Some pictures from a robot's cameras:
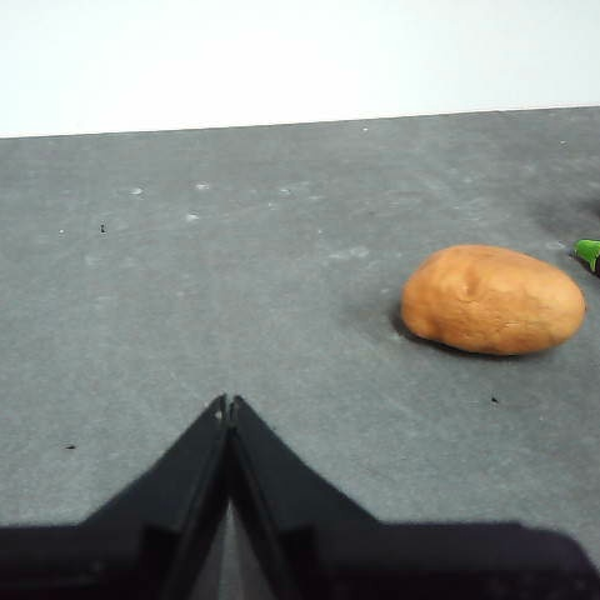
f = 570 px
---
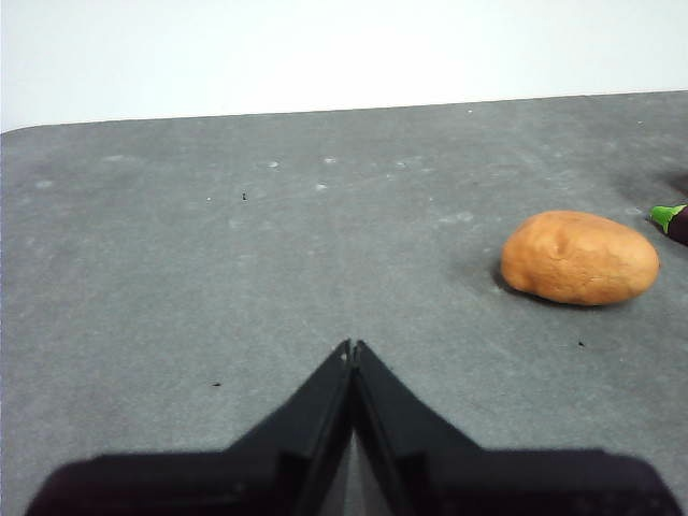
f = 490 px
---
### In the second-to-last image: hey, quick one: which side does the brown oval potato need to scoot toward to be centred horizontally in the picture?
Left.

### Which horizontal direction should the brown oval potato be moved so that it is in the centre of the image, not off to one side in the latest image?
Left.

